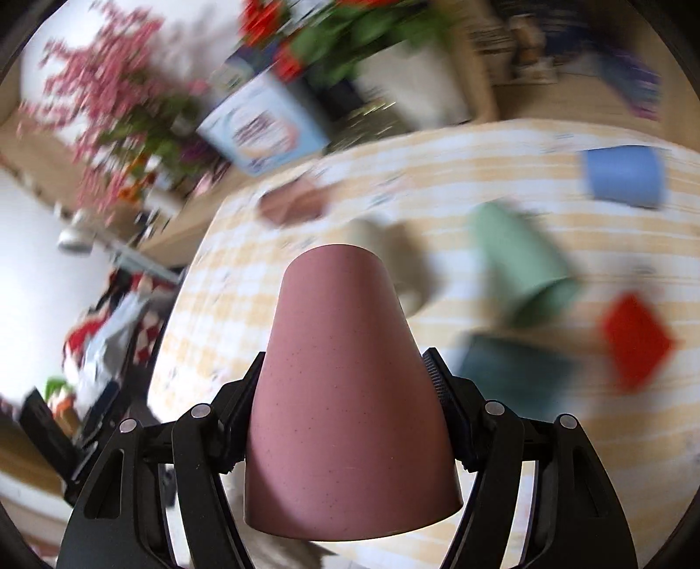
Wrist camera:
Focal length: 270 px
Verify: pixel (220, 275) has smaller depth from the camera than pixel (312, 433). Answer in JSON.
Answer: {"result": false}
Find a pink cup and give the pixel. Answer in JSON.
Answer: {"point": [345, 394]}
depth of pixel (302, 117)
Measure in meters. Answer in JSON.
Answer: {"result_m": 0.494}
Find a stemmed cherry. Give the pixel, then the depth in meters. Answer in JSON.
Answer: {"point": null, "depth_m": null}
